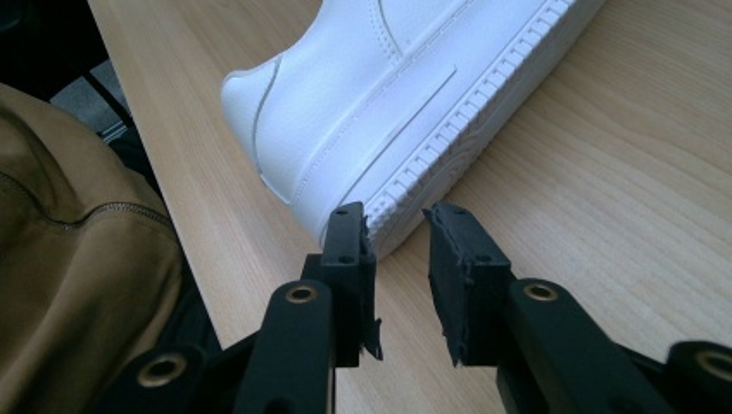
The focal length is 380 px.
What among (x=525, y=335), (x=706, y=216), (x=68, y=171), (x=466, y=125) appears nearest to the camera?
(x=525, y=335)

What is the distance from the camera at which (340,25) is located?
14.2 cm

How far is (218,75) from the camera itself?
0.315 m

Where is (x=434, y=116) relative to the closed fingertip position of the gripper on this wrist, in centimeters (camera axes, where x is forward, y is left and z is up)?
(1.6, -1.5, 3.8)

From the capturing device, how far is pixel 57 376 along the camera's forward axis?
0.225 meters

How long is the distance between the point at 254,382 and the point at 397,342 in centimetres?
13.4

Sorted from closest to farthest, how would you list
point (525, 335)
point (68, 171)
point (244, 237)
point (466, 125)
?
point (525, 335) → point (466, 125) → point (244, 237) → point (68, 171)

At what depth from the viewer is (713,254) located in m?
0.157

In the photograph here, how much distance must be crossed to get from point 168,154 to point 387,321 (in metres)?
0.214

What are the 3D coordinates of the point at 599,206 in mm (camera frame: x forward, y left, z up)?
(180, -113, 0)

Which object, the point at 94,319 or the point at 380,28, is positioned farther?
the point at 94,319

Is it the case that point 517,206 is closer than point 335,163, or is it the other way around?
point 335,163

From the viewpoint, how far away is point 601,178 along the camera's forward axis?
186 mm

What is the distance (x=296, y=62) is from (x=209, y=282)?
139 mm

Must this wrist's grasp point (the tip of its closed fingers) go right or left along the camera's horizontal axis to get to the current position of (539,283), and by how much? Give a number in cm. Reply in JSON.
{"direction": "right", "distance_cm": 2.4}

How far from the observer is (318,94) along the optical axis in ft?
0.451

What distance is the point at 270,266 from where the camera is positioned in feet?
0.695

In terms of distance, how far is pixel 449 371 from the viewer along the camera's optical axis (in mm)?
161

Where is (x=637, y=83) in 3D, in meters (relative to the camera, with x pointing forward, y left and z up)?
(0.206, -0.151, 0.068)

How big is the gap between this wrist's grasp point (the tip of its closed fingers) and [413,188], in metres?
0.023

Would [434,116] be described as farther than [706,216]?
No

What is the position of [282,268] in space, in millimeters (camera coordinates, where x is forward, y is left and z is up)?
(209, 46, -34)

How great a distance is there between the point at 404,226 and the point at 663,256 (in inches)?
4.47

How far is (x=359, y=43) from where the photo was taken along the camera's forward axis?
0.449ft

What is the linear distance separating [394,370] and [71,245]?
25.5 cm

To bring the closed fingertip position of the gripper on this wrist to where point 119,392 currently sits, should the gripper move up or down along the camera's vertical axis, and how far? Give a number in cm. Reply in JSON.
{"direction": "down", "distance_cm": 1.9}

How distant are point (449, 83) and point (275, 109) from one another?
65mm
